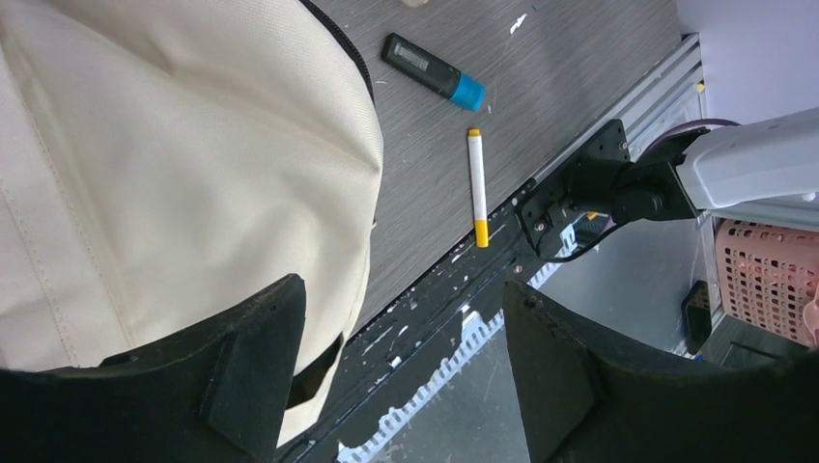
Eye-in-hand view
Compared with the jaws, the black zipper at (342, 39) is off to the left.
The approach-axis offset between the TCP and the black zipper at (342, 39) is 0.090 m.
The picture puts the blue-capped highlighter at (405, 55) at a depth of 0.344 m.
